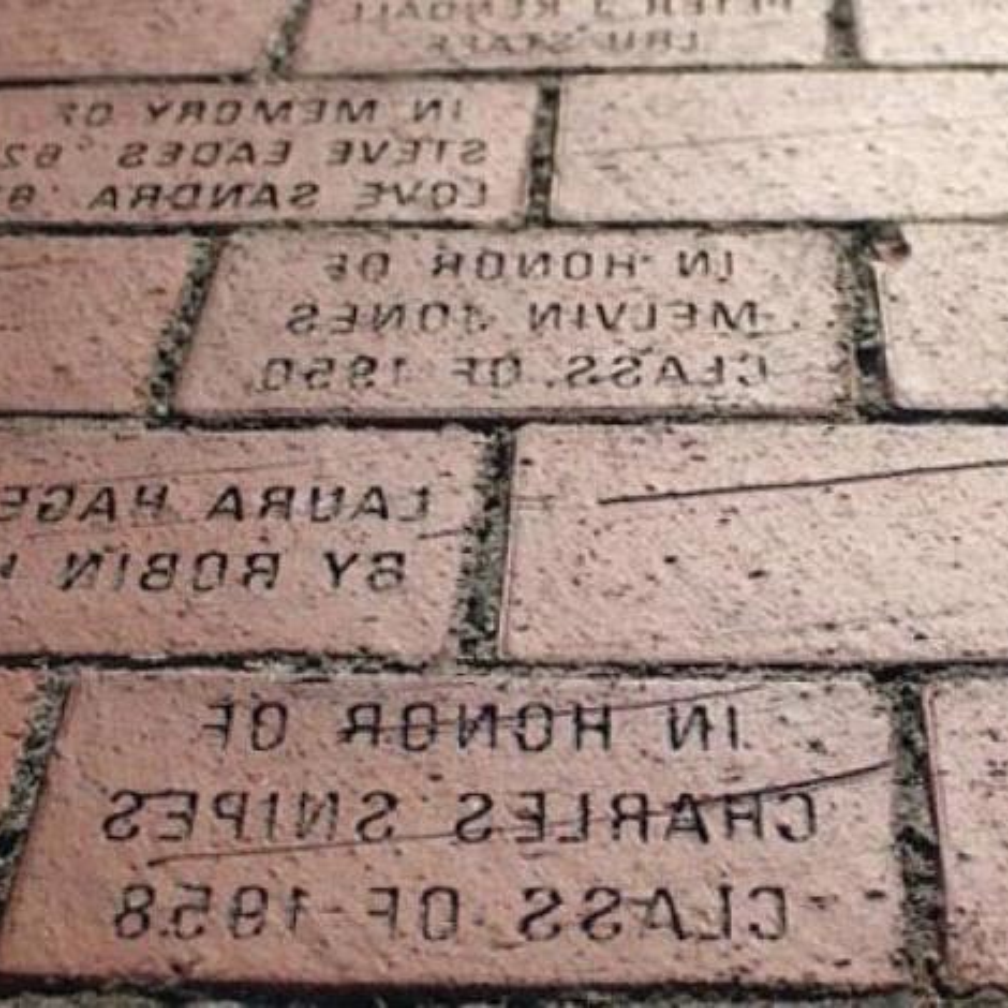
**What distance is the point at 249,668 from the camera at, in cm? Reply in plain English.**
Along the camera's viewing axis, the point at 249,668 is 56.6 cm out.

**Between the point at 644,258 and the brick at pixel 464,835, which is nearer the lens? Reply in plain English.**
Comparing the brick at pixel 464,835 and the point at 644,258, the smaller distance from the camera belongs to the brick at pixel 464,835.

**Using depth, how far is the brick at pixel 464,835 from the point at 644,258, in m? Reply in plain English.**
The segment joining the brick at pixel 464,835 and the point at 644,258 has a length of 0.194 m.

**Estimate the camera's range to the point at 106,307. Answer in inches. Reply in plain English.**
Measured from the camera, the point at 106,307 is 25.6 in away.

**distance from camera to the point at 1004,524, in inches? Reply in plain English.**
The range from the camera to the point at 1004,524 is 23.2 in.

